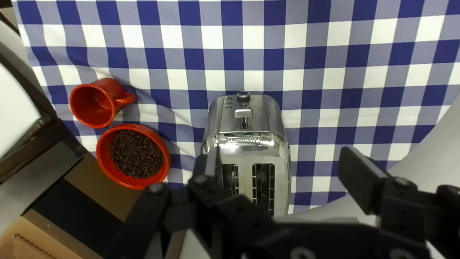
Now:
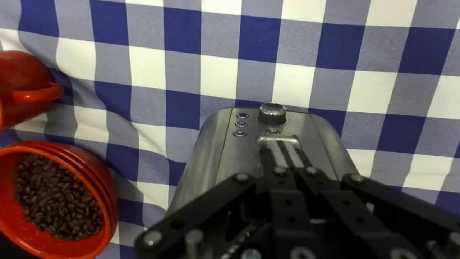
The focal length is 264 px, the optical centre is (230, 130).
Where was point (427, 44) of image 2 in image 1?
[315, 54]
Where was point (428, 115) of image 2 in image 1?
[323, 88]
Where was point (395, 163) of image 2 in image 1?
[312, 114]
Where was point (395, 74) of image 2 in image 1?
[303, 69]
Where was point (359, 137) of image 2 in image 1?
[291, 103]
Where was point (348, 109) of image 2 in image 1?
[283, 89]
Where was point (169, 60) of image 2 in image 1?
[188, 74]
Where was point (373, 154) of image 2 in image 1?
[300, 111]
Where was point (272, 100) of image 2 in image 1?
[244, 89]
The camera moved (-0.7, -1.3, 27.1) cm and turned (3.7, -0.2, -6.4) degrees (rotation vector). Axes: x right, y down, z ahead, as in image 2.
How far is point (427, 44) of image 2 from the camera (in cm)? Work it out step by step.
Same point in image 1: (315, 54)
Lens distortion: small
Without the rotation = (315, 54) rotated by (-3.7, 0.2, 6.4) degrees = (322, 82)
Disparity in x = 322 − 427 = -105 px
Pixels from centre = 322 − 230 = 92 px
Depth = (focal length × move right − pixels from centre × move ahead) / disparity = (264 × (-0.7) − 92 × 27.1) / (-105) = (-184.8 − 2493.2) / (-105) = -2678 / (-105) = 25.5 cm
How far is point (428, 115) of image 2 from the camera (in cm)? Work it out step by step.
Same point in image 1: (323, 88)
Lens distortion: small
Without the rotation = (323, 88) rotated by (-3.7, 0.2, 6.4) degrees = (327, 116)
Disparity in x = 327 − 428 = -101 px
Pixels from centre = 327 − 230 = 97 px
Depth = (focal length × move right − pixels from centre × move ahead) / disparity = (264 × (-0.7) − 97 × 27.1) / (-101) = (-184.8 − 2628.7) / (-101) = -2813.5 / (-101) = 27.9 cm
